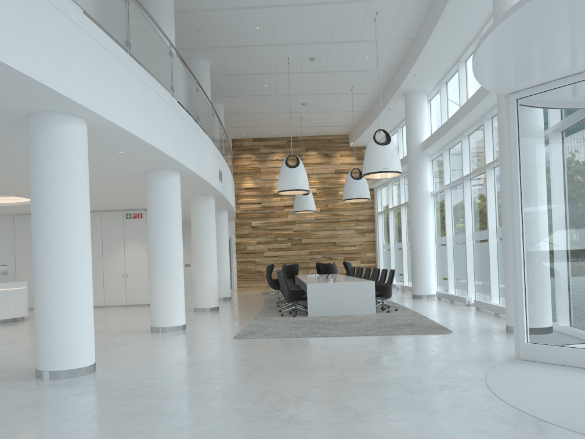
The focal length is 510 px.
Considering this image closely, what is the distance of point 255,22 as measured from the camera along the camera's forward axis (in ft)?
39.5

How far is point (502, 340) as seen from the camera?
7.30 meters

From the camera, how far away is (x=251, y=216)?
74.3ft

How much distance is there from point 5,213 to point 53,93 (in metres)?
12.8

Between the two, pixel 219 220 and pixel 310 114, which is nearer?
pixel 219 220

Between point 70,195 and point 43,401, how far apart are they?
2.37 metres

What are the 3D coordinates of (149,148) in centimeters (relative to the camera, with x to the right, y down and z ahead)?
(-223, -110, 813)

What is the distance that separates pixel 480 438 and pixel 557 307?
9.19 ft

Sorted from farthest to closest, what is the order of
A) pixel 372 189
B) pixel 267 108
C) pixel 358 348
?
pixel 372 189
pixel 267 108
pixel 358 348

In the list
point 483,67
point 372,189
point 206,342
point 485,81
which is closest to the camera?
point 483,67

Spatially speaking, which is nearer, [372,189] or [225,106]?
[225,106]

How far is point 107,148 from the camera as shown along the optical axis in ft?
26.4

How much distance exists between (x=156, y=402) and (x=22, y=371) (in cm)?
274

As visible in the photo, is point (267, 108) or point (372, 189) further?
point (372, 189)

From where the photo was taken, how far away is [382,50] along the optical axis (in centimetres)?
1389

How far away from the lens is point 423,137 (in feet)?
50.5

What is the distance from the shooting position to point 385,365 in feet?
19.4

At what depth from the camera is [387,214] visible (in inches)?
850

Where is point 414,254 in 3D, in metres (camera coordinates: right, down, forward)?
(3.63, 1.03, 15.23)

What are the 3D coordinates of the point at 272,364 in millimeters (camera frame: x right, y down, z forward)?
(-246, 1781, 6226)

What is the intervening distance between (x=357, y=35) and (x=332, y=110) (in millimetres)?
6290

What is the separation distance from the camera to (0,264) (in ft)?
53.9

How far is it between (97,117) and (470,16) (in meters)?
8.13
